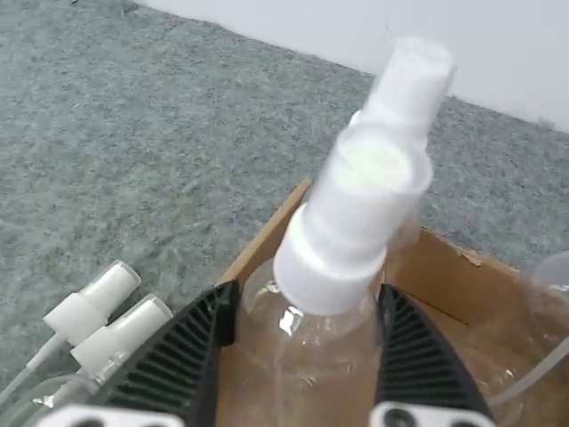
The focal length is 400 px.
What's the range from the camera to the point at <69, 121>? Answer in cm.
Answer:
31.0
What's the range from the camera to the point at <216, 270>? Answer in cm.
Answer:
23.5
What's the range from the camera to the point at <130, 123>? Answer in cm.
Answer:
31.5
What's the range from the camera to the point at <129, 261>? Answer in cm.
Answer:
23.5
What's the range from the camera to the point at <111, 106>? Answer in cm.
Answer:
32.5
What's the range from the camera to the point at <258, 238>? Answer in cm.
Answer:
18.3
